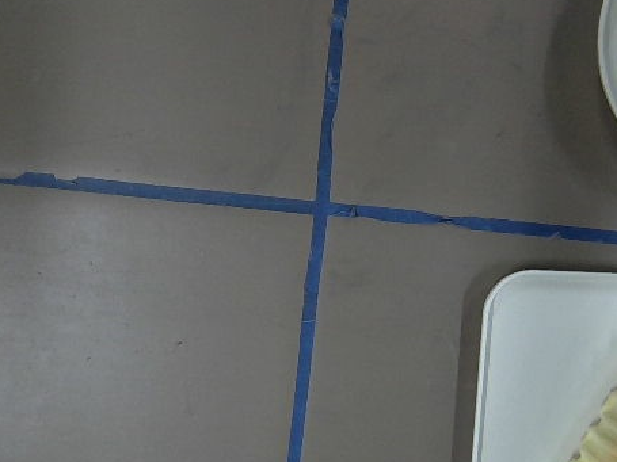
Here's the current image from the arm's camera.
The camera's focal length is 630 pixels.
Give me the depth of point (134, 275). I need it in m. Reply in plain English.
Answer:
About 0.461 meters from the camera.
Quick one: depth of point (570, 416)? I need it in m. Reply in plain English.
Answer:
Roughly 0.479 meters from the viewpoint.
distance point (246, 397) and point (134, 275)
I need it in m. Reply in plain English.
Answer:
Estimated: 0.123 meters.
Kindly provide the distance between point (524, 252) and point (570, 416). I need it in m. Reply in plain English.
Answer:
Close to 0.135 meters.
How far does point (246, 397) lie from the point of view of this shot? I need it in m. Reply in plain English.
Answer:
Roughly 0.472 meters from the viewpoint.
